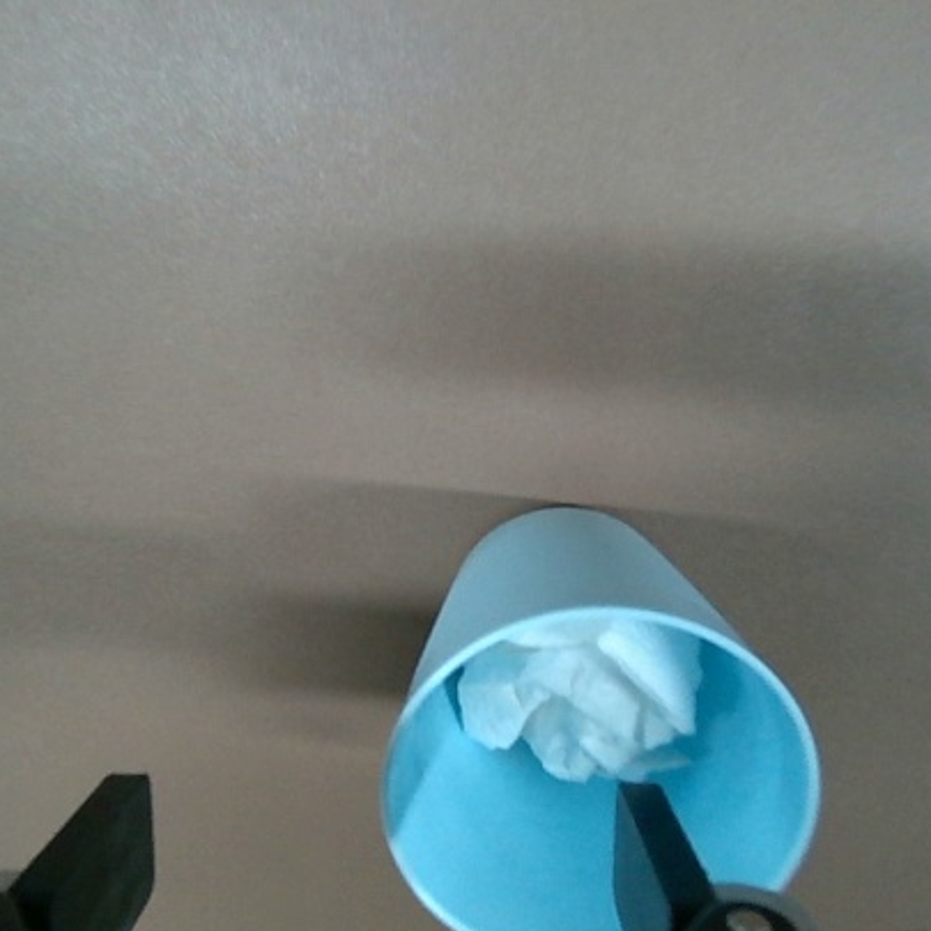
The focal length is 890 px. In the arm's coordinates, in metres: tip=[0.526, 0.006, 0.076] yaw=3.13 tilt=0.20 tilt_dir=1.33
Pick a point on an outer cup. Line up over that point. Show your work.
Outer cup: at (502, 847)
Where the gripper would land: (385, 827)
Offset right in the image ≈ 0.022 m
Offset up in the image ≈ -0.019 m
Image right, in the arm's axes = (cos(yaw), sin(yaw)) = (cos(3.13), sin(3.13)) = (-1.000, 0.012)
Image up, in the arm's axes = (-sin(yaw), cos(yaw)) = (-0.012, -1.000)
Move = offset right × image right + offset up × image up = 0.022 × (-1.000, 0.012) + (-0.019) × (-0.012, -1.000) = (-0.022, 0.019) m
Goal = tip + move = (0.526, 0.006) + (-0.022, 0.019) = (0.504, 0.025) m
Distance to move = √((-0.022)² + 0.019²) = 0.029 m
Already lined up (within 0.02 m)? 0.029 ≥ 0.02, so no
